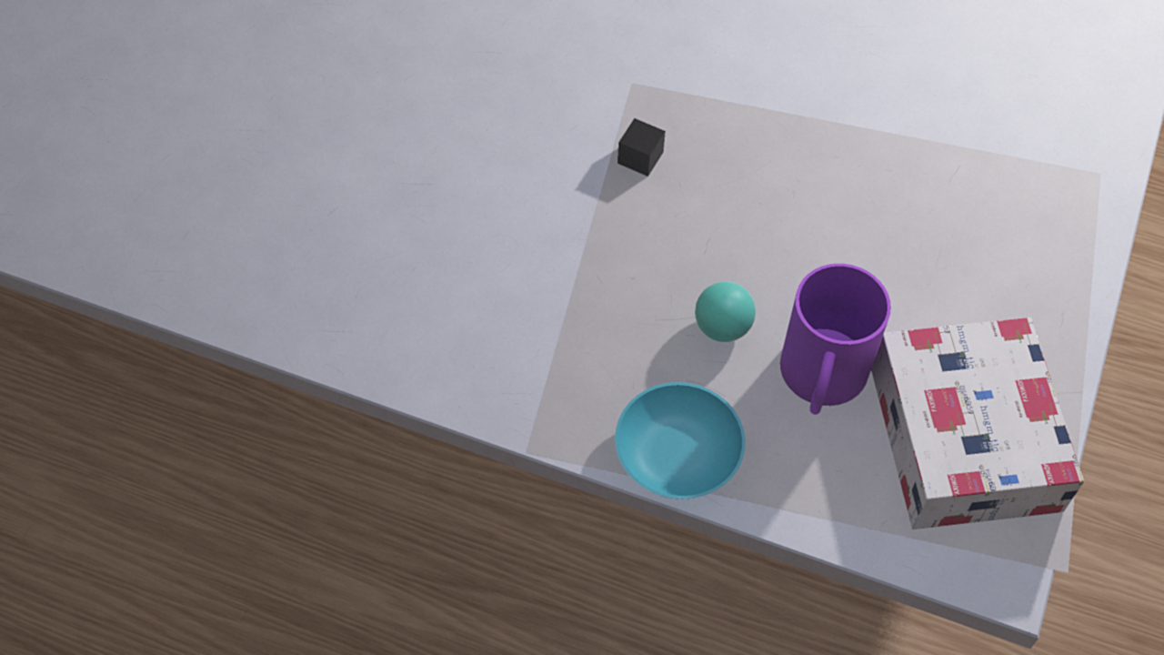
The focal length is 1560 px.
<question>How broad is the box near <974, 423>, in m?</question>
<answer>About 0.15 metres</answer>
<question>How broad is the ball, in m?</question>
<answer>About 0.06 metres</answer>
<question>How broad is the mug, in m?</question>
<answer>About 0.08 metres</answer>
<question>What's the distance between the mug near <837, 316> and the box near <974, 423>, in m?</question>
<answer>About 0.17 metres</answer>
<question>From the camera, how far is the mug, in m?</question>
<answer>About 1.46 metres</answer>
